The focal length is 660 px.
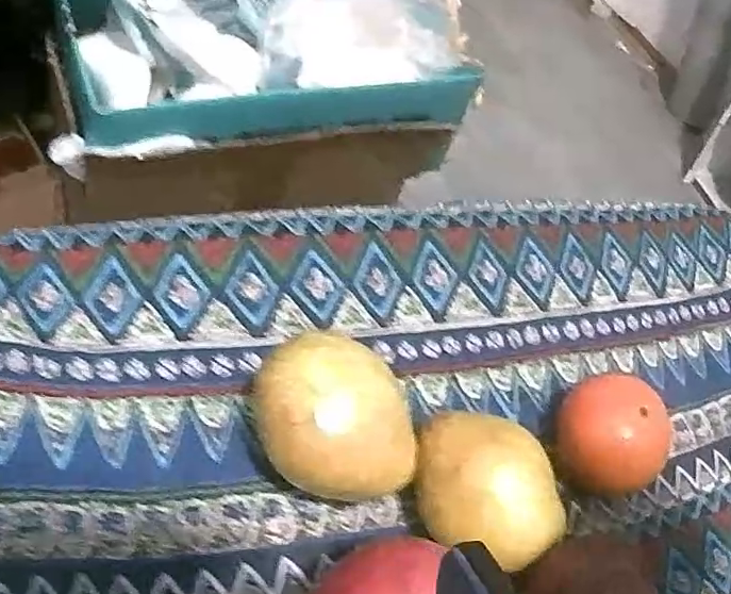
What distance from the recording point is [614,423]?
31.5 cm

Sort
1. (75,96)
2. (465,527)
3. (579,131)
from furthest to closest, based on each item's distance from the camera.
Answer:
1. (579,131)
2. (75,96)
3. (465,527)

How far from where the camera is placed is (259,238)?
35.3 cm

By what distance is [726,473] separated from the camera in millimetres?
371

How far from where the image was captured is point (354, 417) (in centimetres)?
26.1

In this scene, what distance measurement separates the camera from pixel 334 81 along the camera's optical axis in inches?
21.38

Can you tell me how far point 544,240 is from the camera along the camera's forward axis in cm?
41.7

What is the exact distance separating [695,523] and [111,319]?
14.06 inches

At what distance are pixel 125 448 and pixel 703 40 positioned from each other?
155.3cm

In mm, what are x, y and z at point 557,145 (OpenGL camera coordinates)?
(383, 296, -1224)

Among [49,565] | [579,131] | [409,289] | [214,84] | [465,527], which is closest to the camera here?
[49,565]

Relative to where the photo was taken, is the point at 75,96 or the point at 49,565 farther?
the point at 75,96

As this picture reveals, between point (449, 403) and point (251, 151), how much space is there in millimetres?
283

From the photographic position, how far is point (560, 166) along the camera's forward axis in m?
1.183

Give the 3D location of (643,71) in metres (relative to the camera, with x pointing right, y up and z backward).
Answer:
(0.768, 0.602, -1.574)

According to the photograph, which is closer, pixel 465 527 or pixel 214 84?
pixel 465 527

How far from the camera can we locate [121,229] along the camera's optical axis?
0.332 meters

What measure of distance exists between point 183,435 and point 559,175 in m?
1.024

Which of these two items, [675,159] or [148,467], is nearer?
[148,467]

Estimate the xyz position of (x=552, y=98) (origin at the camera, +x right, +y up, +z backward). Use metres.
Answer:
(0.419, 0.427, -1.336)

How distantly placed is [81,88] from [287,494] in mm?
353

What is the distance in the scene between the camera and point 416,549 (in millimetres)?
230

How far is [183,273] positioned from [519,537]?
211mm
